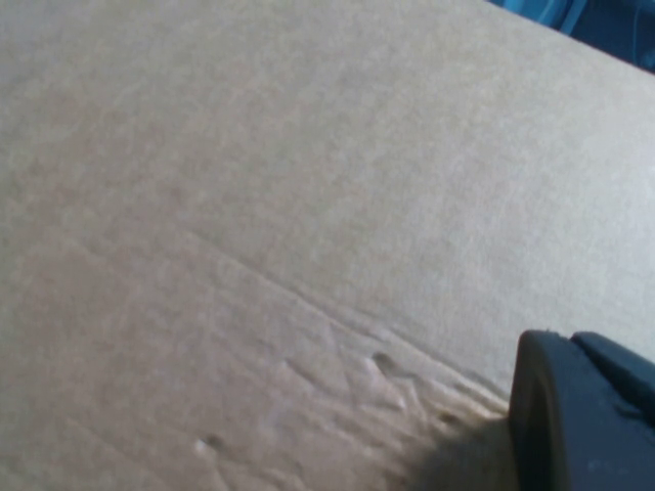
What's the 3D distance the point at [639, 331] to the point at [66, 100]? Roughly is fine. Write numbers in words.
twenty-six centimetres
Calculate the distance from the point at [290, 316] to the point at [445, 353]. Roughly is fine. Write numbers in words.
six centimetres
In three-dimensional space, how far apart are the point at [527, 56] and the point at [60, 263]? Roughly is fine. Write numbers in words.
twenty-six centimetres
